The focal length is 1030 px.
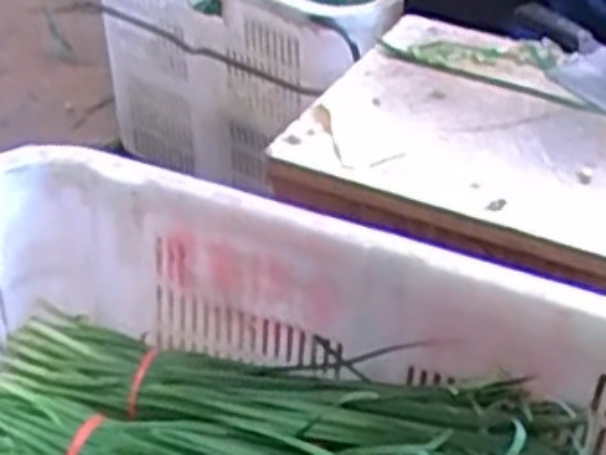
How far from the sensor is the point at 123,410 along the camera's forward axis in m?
0.85

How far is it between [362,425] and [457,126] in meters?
0.28

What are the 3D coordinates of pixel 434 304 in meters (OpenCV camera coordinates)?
(0.099, 0.058, 0.773)

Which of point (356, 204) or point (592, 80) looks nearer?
point (356, 204)

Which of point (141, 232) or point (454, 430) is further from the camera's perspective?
point (141, 232)

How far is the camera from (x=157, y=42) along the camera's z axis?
1.34 meters

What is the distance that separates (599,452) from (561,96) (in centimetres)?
35.0

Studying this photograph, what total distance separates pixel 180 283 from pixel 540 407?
31.2cm

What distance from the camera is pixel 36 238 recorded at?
869mm

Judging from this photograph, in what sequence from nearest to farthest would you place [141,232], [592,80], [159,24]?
[141,232] < [592,80] < [159,24]

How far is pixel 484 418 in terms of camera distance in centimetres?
78.0

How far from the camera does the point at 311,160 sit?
851mm

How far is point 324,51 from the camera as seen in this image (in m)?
1.19

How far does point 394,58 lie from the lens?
1.00m

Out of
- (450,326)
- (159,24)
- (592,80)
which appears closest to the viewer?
(450,326)

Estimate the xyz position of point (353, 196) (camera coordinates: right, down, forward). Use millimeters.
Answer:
(41, -25, 829)

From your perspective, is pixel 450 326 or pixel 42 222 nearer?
pixel 450 326

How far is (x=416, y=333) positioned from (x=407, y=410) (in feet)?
0.20

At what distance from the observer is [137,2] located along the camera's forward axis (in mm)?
1310

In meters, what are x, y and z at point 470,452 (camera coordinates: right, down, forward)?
(0.123, 0.166, 0.753)

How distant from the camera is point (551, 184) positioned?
0.83 metres

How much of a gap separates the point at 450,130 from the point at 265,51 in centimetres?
40.2

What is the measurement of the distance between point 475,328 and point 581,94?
0.31 m
